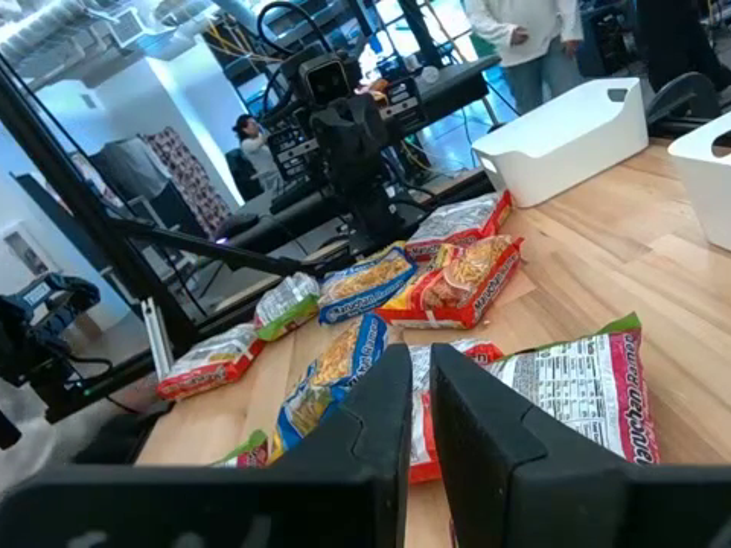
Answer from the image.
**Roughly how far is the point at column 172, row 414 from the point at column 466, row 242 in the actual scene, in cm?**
41.6 cm

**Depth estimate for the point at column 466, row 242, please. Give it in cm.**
58.5 cm

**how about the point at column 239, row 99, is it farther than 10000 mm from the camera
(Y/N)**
N

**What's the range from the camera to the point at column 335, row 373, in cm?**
37.8 cm

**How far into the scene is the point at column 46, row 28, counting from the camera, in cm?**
354.6 cm

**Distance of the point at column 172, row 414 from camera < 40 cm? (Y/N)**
N

